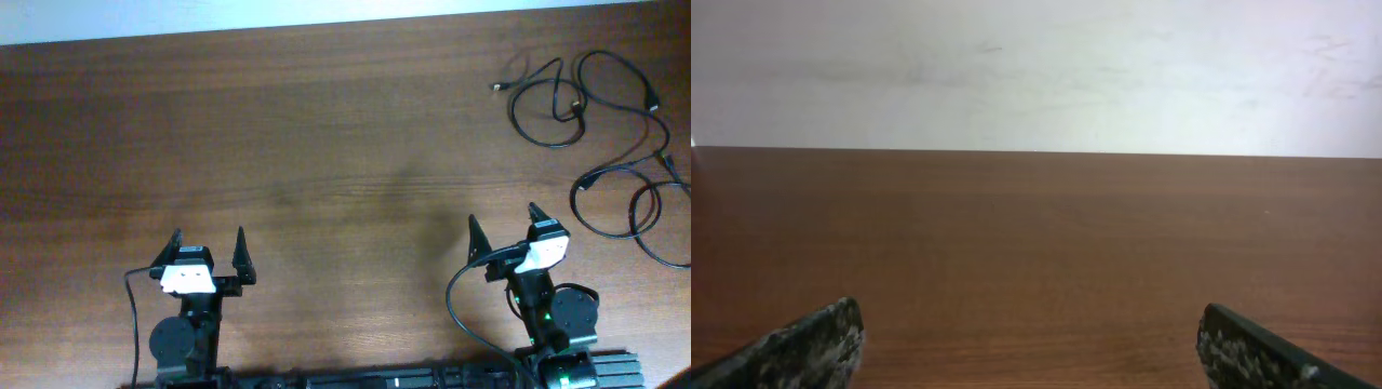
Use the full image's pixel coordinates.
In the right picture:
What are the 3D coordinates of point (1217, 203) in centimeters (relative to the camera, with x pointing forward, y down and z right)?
(49.4, 1.2, 25.4)

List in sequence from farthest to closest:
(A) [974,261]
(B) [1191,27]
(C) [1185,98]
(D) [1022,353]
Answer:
(C) [1185,98], (B) [1191,27], (A) [974,261], (D) [1022,353]

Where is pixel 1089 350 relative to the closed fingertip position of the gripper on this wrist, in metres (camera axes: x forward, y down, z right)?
(0.188, 0.092, 0.044)

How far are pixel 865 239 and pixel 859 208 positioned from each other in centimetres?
7.6

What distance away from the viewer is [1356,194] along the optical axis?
20.91 inches

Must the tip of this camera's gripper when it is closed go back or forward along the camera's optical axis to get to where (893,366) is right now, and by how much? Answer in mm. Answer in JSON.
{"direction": "forward", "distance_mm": 168}

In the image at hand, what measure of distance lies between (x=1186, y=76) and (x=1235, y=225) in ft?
0.883

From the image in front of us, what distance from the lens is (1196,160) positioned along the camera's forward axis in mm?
624

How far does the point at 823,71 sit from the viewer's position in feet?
1.812

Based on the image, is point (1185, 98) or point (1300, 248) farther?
point (1185, 98)

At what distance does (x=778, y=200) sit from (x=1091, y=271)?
41.8 cm

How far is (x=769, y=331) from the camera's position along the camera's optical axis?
0.285 m

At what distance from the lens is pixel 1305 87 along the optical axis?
591 mm

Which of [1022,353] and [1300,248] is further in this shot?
[1300,248]

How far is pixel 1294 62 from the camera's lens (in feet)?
1.866

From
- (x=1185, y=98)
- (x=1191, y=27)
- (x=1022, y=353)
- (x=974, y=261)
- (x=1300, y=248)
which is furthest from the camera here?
(x=1185, y=98)

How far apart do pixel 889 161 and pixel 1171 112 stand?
1.586 feet

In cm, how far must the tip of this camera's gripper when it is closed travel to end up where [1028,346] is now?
20.8

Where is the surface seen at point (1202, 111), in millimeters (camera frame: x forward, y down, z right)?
(606, -144, 287)

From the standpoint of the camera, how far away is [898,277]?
34.7 centimetres

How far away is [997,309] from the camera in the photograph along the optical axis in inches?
12.44

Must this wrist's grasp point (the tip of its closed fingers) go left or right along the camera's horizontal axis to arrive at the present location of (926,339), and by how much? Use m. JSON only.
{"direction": "left", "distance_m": 0.089}

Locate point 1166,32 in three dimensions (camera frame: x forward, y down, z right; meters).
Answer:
(0.541, -0.253, 0.201)

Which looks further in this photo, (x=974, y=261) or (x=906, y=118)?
(x=906, y=118)

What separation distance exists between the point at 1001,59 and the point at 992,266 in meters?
0.345

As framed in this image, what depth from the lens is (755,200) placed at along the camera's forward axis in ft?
1.502

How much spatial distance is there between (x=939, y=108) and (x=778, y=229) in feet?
0.969
